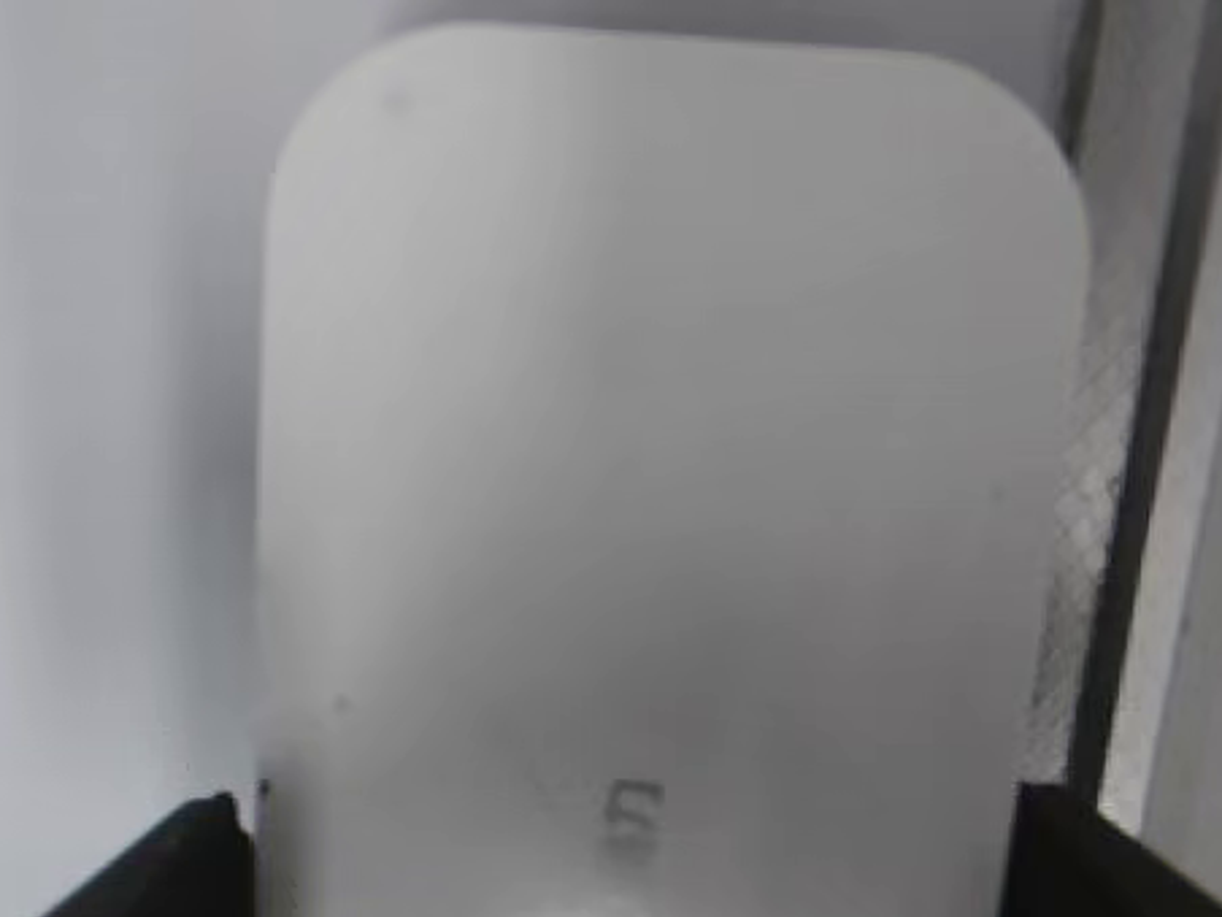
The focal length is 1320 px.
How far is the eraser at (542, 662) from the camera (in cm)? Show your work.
Actual size ≈ 6.3 cm
Edge pixels: (263, 655), (1033, 676)
Apparent size = √((1033 − 263)² + (676 − 655)²) = 770 px
Distance = focal length × actual size / apparent size = 1320 × 6.3 / 770 = 10.8 cm
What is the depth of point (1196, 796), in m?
0.147
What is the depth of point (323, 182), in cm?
10.5
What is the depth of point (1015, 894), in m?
0.111
